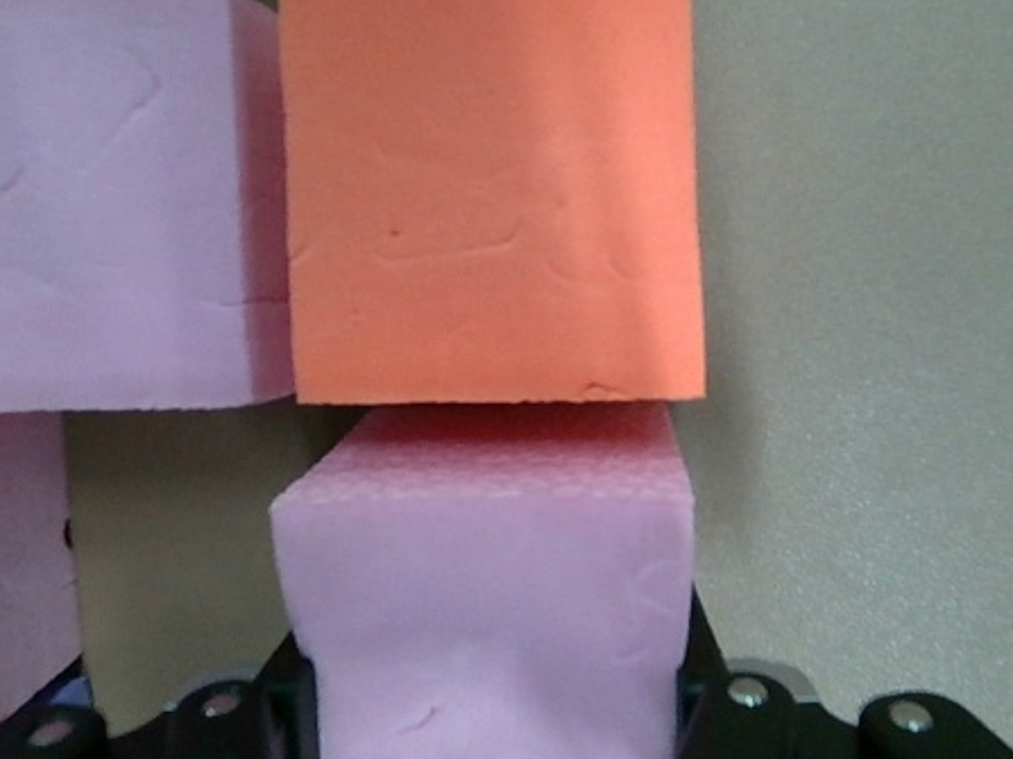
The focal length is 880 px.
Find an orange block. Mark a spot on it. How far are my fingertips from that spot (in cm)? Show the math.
Where the fingertips would meet: pixel (509, 608), depth ≈ 16.4 cm
Orange block: pixel (488, 125), depth ≈ 12.2 cm
Ahead = object depth − fingertip depth = 12.2 − 16.4 = -4.2 cm
Right of the fingertips ≈ 0.0 cm
Down from the fingertips ≈ -8.2 cm
Distance = √(ahead² + right² + down²) = √((-4.2)² + 0.0² + (-8.2)²) = 9.2 cm
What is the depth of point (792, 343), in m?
0.177
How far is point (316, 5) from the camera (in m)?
0.123
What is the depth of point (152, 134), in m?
0.125
